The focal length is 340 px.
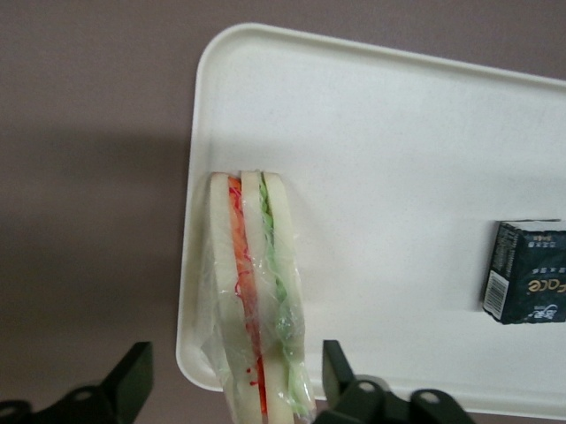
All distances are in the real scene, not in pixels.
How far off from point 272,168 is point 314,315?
12.1cm

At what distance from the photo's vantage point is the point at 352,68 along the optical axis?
0.734ft

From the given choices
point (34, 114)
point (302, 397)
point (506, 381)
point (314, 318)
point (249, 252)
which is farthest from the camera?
point (506, 381)

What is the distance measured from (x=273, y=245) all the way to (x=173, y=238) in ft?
0.28

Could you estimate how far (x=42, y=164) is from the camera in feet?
0.76

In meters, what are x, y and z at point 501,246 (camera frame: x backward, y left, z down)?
(-0.258, -0.164, 0.023)

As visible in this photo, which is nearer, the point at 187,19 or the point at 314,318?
the point at 187,19

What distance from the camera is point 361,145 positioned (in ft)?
0.78

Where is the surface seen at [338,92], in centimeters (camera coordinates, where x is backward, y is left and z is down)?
(-22.8, -3.5, -8.3)

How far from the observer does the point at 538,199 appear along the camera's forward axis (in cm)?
25.7

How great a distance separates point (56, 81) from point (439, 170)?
10.40 inches

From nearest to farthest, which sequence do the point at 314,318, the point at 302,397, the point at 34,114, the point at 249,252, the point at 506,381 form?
the point at 302,397 < the point at 249,252 < the point at 34,114 < the point at 314,318 < the point at 506,381

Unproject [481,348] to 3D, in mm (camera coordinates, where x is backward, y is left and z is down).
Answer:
(-291, -168, 113)

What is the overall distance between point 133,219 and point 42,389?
0.17 m

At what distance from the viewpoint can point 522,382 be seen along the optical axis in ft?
1.00

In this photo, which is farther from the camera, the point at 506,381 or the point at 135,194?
the point at 506,381

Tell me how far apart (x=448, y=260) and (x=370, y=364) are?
0.356ft

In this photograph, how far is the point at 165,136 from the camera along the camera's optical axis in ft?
0.76

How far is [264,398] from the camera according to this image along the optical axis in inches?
6.65

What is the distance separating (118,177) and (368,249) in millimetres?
187

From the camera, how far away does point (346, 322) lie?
0.904 ft

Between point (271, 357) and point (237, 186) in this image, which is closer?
point (271, 357)

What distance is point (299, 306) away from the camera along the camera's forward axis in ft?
0.62
